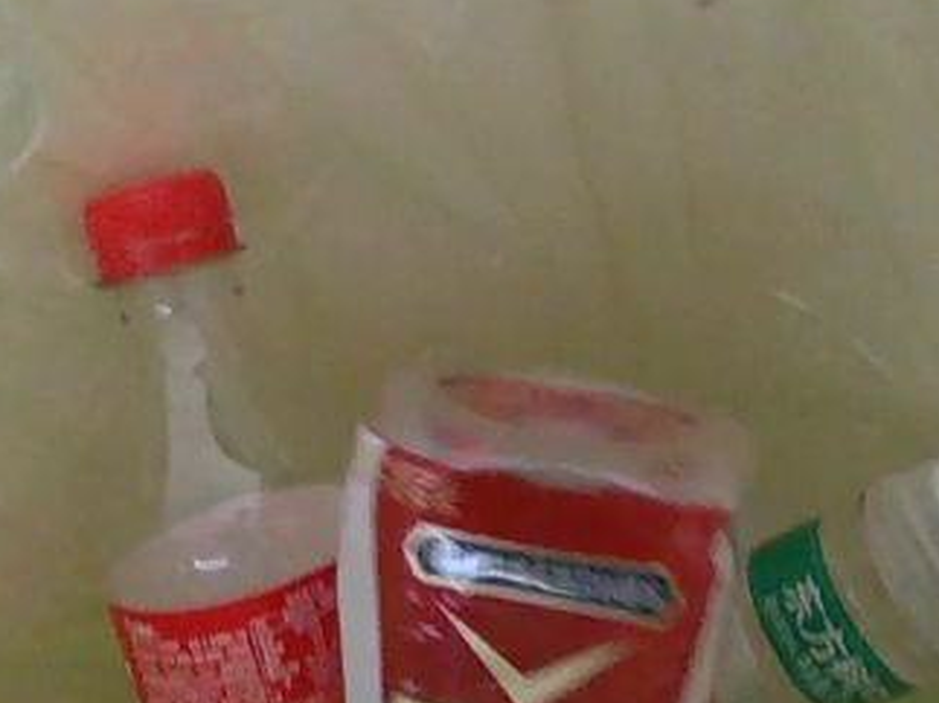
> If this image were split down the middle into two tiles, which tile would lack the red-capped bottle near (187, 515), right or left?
Right.
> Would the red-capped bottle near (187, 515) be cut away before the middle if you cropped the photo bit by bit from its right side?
No.
